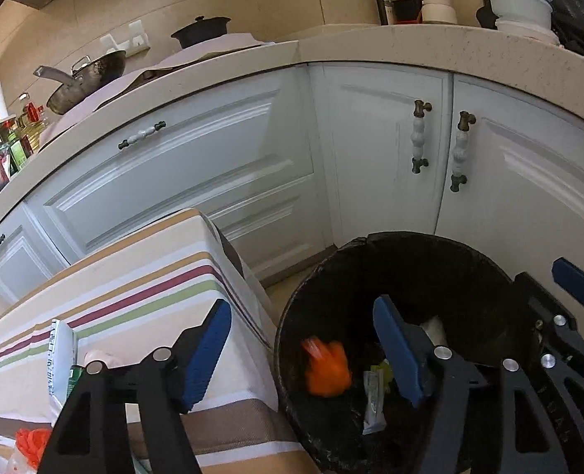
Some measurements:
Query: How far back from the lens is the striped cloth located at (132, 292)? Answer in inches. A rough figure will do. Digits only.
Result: 8
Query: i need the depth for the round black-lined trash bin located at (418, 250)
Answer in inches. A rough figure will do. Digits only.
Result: 11
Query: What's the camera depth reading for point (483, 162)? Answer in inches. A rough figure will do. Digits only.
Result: 10
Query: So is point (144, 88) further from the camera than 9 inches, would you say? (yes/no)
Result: yes
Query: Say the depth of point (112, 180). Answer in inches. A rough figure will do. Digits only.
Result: 19
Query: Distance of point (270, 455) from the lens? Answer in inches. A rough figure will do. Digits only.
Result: 4
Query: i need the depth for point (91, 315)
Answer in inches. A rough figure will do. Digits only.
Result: 8
